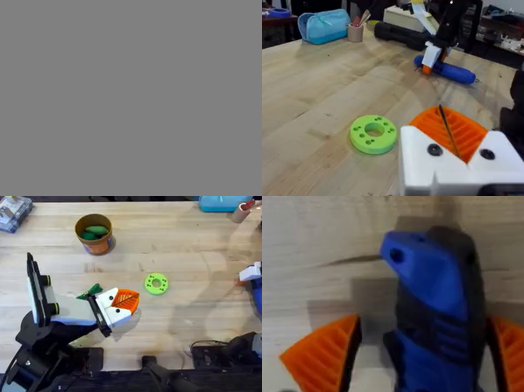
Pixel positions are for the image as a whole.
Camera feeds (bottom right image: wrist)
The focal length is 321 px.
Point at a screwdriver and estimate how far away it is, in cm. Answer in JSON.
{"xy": [432, 339], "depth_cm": 14.0}
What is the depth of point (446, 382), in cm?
17.1
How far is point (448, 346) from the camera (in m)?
0.16
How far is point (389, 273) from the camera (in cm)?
16.1
